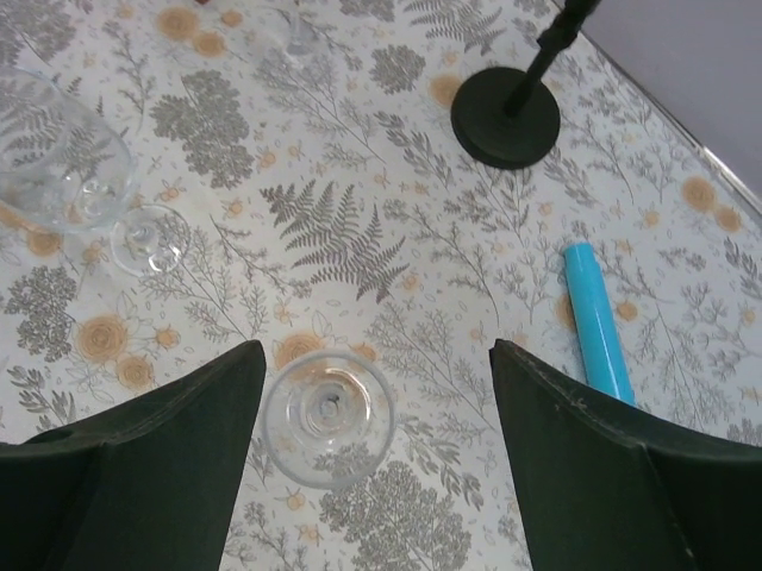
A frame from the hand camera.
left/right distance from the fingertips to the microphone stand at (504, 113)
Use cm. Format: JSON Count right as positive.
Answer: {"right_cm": 12.5}
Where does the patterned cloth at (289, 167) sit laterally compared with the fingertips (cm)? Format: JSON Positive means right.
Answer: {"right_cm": -8.9}
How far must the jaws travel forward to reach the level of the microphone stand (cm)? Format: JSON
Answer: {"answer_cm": 36.2}
